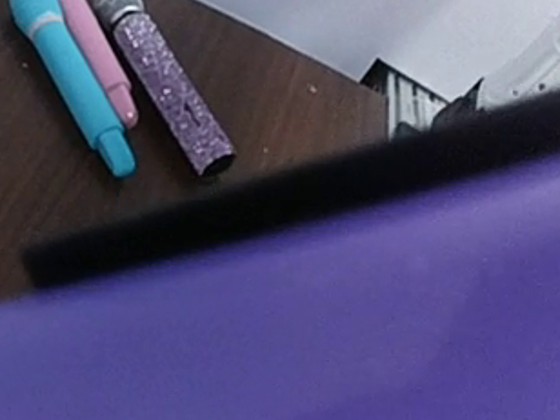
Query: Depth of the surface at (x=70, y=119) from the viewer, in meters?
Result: 0.503 meters
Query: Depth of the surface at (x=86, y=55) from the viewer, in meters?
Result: 0.522 meters
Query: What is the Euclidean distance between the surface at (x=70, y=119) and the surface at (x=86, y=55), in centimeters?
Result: 6.5 centimeters
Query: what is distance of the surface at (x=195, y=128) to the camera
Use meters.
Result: 0.523 meters
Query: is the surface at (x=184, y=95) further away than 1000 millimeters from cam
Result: No
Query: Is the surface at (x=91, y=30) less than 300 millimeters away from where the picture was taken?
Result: No
